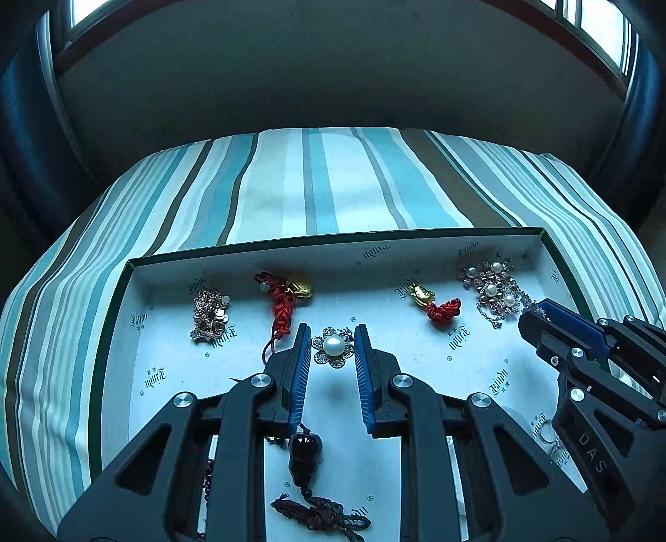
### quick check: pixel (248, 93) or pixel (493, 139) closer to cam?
pixel (248, 93)

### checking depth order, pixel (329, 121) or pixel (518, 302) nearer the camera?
pixel (518, 302)

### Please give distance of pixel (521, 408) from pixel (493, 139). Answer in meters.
0.770 m

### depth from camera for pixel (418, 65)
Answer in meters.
0.435 m

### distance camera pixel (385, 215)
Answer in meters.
0.219 m

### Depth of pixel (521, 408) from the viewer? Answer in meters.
0.114 m

